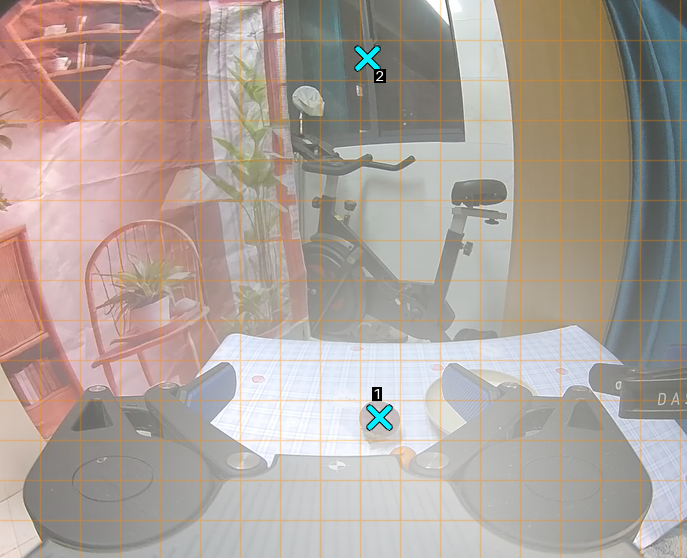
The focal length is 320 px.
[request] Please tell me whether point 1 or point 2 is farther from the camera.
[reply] Point 2
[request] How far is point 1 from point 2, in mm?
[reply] About 1712 mm
